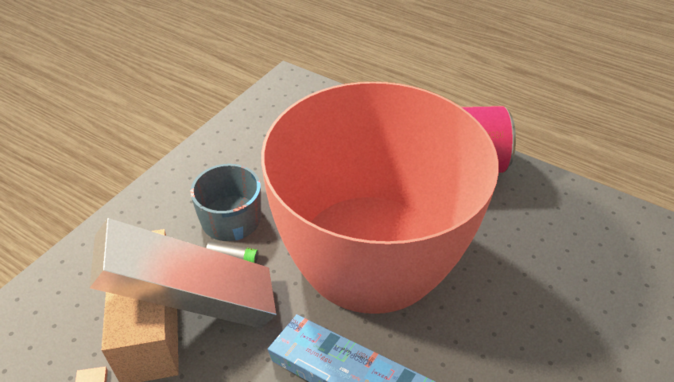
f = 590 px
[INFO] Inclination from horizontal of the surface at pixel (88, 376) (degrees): 0
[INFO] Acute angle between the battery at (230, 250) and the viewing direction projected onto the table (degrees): 79
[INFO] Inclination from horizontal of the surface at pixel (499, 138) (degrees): 47
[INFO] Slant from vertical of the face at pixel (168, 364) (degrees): 0
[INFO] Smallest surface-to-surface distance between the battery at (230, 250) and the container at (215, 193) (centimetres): 0.9
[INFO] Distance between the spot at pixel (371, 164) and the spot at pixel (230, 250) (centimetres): 17.1
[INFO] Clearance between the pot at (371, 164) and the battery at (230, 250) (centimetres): 3.6
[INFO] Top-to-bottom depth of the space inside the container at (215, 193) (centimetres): 4.3
